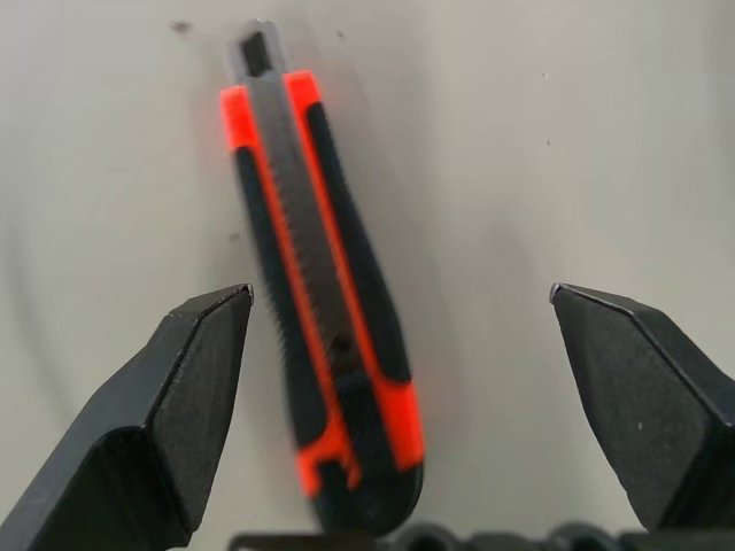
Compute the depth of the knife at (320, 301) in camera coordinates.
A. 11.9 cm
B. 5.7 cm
A
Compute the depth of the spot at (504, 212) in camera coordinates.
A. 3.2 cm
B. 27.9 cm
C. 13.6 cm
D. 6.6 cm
C
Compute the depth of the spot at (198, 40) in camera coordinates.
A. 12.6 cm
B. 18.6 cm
A
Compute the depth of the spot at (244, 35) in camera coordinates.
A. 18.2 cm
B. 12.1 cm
B
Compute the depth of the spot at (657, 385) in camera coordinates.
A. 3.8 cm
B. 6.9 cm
B
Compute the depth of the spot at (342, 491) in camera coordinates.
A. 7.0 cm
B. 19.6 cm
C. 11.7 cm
C
